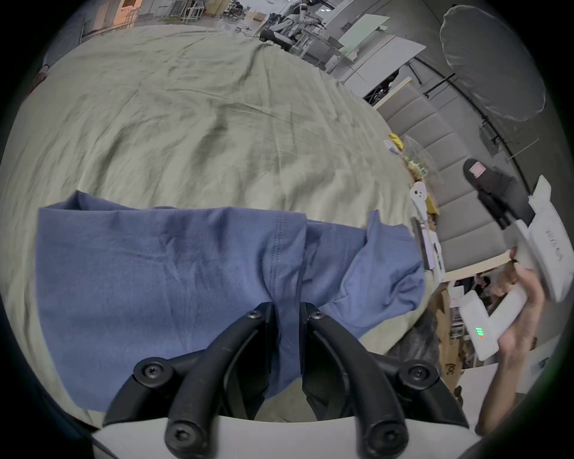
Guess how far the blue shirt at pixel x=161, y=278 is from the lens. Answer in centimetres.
approximately 9.4 cm

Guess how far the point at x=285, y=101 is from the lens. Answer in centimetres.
approximately 26.1 cm

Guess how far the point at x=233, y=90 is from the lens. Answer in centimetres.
approximately 19.7 cm

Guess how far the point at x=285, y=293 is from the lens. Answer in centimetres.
approximately 12.3 cm

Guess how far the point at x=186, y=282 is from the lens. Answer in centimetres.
approximately 10.3 cm

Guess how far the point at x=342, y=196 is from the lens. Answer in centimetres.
approximately 23.9 cm

